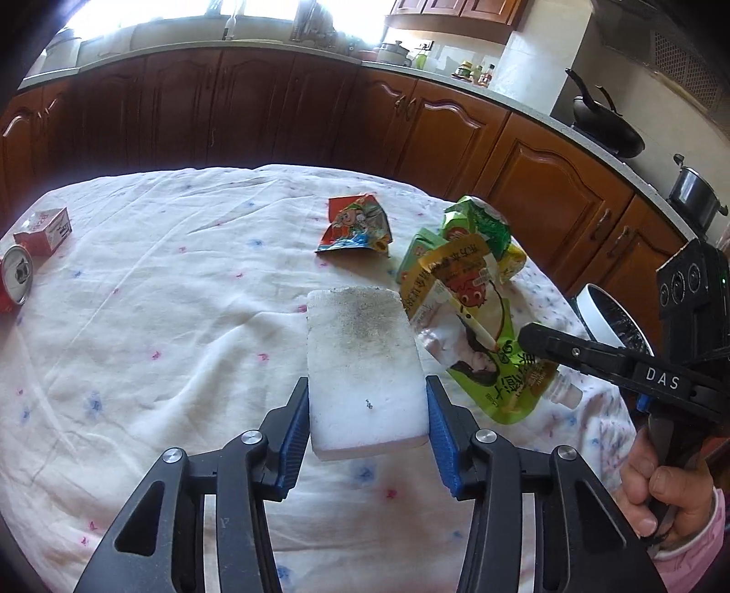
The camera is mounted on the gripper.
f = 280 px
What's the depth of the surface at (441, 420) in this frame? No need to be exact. 9 centimeters.
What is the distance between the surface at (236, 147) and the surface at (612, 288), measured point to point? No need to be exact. 166 centimeters.
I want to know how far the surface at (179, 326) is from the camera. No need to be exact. 16 centimeters.
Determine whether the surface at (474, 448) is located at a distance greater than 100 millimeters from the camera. No.
